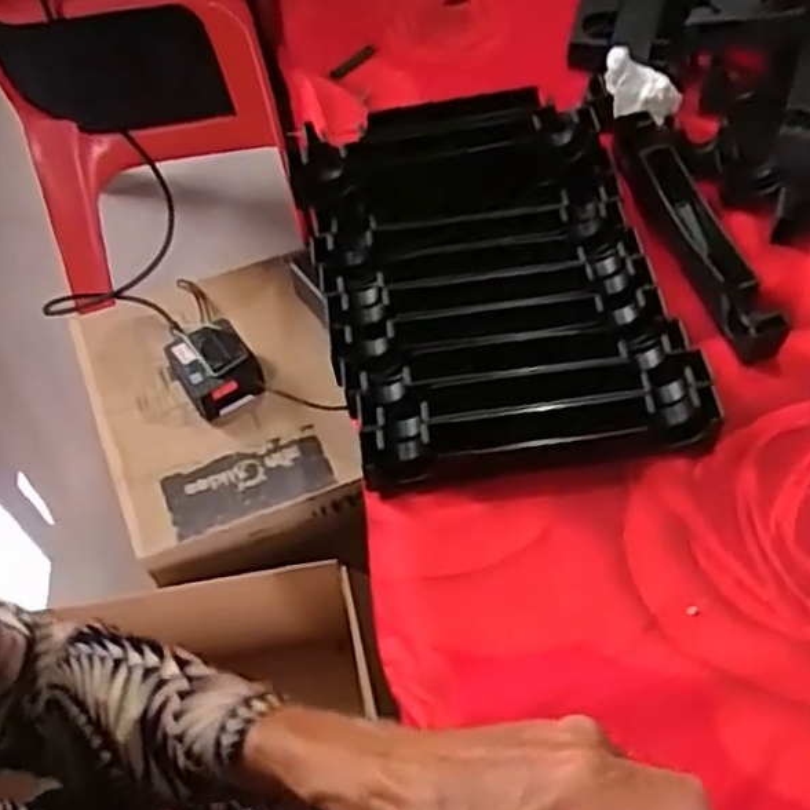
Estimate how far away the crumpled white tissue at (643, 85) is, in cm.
61.4
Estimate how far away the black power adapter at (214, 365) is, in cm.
89.6
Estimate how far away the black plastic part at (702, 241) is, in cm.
56.5
